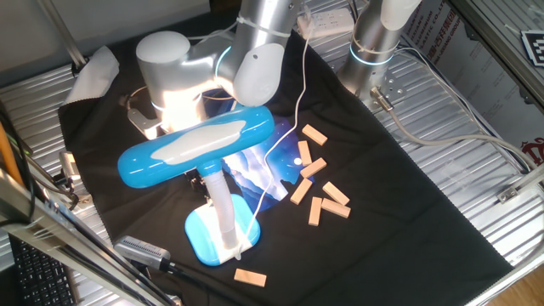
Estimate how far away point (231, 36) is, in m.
0.74
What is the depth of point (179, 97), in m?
0.74
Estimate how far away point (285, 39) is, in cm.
67.8
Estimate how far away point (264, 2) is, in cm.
63.2
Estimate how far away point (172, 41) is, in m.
0.66
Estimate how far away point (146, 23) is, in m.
0.68
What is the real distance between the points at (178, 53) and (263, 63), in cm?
15.1
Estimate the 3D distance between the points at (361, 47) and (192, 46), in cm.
53.2
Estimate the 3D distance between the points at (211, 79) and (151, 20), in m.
0.14
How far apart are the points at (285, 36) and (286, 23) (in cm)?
2.5
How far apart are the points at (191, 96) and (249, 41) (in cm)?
16.9
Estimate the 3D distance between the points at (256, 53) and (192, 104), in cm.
18.3
